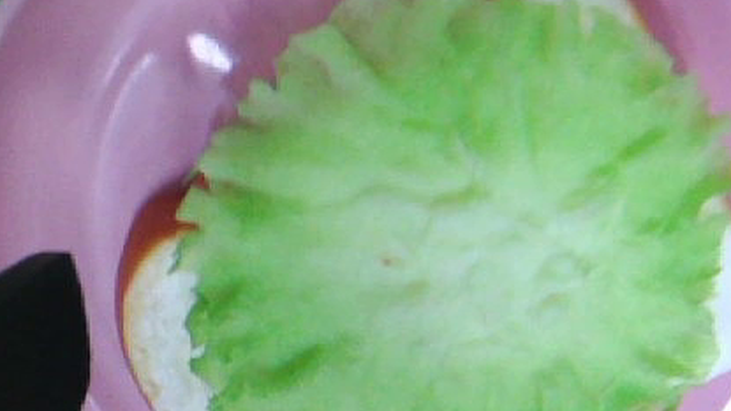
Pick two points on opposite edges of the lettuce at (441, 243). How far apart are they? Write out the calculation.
Real size ≈ 11.5 cm
Opposite edges: (180, 214), (715, 274)
Size in pixels = √((715 − 180)² + (274 − 214)²) = 538 px
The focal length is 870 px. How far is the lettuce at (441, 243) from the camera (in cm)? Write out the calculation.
Distance = focal length × real size ÷ size in pixels = 870 × 11.5 ÷ 538 = 18.6 cm
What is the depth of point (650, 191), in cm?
18.4
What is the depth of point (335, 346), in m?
0.185
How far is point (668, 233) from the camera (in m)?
0.187
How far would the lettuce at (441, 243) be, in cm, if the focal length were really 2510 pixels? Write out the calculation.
Distance = focal length × real size ÷ size in pixels = 2510 × 11.5 ÷ 538 = 53.7 cm
